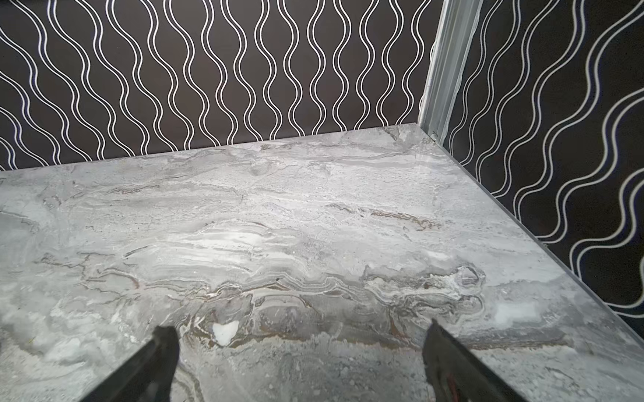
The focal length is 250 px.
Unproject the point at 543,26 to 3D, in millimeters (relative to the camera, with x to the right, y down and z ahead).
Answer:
(236, -174, 282)

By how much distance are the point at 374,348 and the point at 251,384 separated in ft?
0.291

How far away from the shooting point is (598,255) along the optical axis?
0.252 meters

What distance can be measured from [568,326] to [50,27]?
673 millimetres

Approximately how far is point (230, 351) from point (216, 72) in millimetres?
387

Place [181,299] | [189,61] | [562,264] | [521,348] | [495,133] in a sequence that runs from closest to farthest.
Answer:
1. [521,348]
2. [181,299]
3. [562,264]
4. [495,133]
5. [189,61]

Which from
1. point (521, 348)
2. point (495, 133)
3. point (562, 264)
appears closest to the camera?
point (521, 348)

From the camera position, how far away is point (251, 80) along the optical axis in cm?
41.0

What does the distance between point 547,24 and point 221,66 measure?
0.418 meters

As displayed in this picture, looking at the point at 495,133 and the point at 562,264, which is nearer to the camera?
the point at 562,264

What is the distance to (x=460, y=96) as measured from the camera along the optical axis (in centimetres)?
42.6

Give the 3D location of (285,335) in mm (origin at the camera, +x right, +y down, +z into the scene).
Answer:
(-29, 96, 187)

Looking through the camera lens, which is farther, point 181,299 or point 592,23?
point 592,23

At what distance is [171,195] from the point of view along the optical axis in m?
0.329

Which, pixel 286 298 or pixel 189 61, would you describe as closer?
pixel 286 298

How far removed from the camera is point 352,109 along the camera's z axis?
18.08 inches

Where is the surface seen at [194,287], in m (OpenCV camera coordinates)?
(-0.118, 0.074, 0.220)

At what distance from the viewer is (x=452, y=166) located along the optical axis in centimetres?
34.1

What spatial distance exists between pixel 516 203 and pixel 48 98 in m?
0.726

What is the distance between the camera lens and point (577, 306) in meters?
0.203

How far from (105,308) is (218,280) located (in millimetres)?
100

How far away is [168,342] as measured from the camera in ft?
0.276

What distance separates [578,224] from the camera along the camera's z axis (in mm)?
266
